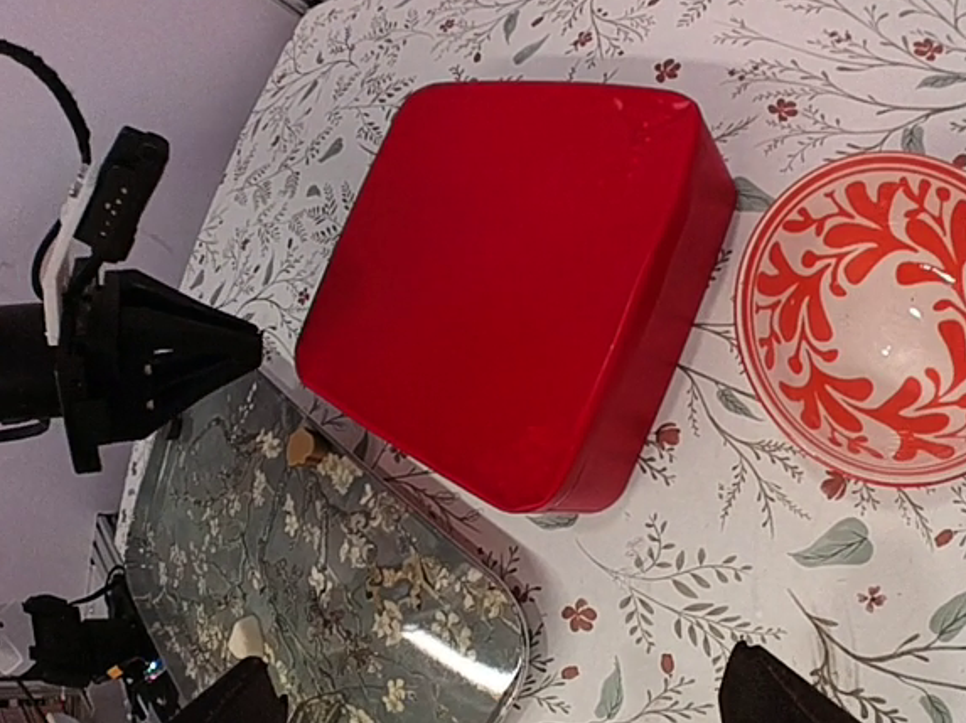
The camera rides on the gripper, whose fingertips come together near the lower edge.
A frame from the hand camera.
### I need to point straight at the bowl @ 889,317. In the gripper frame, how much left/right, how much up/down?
Right: 0.153 metres / up: 0.035 metres.

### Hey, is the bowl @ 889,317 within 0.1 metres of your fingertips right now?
Nope.

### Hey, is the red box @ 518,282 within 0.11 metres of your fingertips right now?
Nope.

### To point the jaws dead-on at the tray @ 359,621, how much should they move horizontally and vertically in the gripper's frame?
Left: 0.083 metres / down: 0.174 metres.

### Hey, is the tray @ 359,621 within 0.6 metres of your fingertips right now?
Yep.

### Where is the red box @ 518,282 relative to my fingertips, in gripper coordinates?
Right: 0.009 metres / up: 0.032 metres / forward: 0.165 metres.

